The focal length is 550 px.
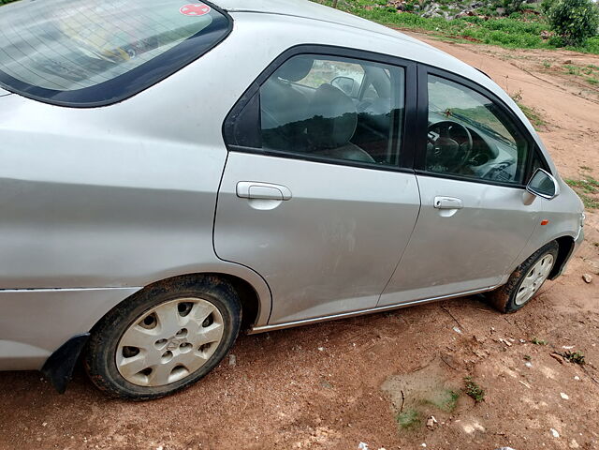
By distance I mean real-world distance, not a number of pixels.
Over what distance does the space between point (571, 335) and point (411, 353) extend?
57.8 inches

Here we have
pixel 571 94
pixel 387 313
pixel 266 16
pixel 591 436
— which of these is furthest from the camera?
pixel 571 94

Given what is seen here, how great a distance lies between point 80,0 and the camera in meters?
2.65

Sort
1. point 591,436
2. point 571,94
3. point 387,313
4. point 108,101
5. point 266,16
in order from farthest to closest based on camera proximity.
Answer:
point 571,94 > point 387,313 > point 591,436 > point 266,16 > point 108,101

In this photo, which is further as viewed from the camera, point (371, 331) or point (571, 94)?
point (571, 94)

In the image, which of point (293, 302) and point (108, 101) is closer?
point (108, 101)

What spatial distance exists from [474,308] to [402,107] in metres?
1.98

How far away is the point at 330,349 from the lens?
3219 mm

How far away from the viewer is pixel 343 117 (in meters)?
2.61

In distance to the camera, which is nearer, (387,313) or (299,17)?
(299,17)

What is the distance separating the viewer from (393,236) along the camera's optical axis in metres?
2.80

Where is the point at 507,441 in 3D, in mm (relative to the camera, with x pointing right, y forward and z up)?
(1074, 2852, -1113)

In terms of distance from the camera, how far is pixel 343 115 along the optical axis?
261 cm

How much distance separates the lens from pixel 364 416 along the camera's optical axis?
9.12 feet

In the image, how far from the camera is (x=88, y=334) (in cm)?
208

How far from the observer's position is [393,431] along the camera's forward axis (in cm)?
273

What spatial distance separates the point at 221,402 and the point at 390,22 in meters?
22.3

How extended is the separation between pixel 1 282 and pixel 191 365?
98 cm

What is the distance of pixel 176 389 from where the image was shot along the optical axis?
2.58 m

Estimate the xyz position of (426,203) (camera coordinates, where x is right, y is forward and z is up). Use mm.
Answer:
(648, 2826, 108)

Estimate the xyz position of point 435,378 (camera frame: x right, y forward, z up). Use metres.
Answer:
(0.79, 3.19, -0.88)

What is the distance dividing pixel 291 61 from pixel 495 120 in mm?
1471

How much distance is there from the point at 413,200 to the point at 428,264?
20.7 inches
